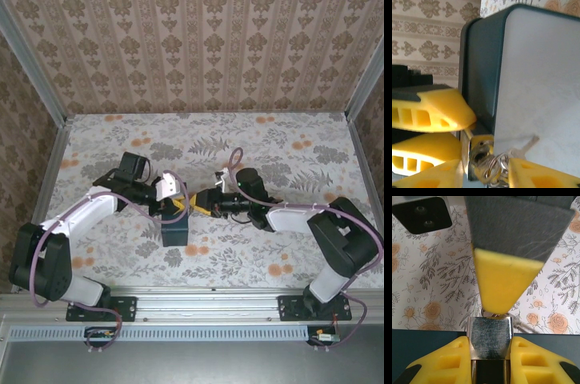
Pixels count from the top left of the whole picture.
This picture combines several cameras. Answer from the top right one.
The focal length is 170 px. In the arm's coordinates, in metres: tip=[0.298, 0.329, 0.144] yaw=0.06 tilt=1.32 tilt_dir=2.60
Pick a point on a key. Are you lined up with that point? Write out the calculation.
Key: pixel (497, 177)
Where the gripper would land if it went straight down: (485, 166)
Gap right in the picture ≈ 0.002 m
Gap up in the picture ≈ -0.006 m
Picture right, in the arm's axes = (cos(yaw), sin(yaw)) = (cos(0.06), sin(0.06)) = (0.998, 0.060)
Picture up, in the arm's axes = (-sin(yaw), cos(yaw)) = (-0.060, 0.998)
Move = gap right × picture right + gap up × picture up = 0.002 × (0.998, 0.060) + (-0.006) × (-0.060, 0.998) = (0.002, -0.006) m
Target = tip + move = (0.298, 0.329) + (0.002, -0.006) = (0.300, 0.323) m
Distance to move = √(0.002² + (-0.006)²) = 0.006 m
Lined up (within 0.02 m)? 0.006 < 0.02, so yes
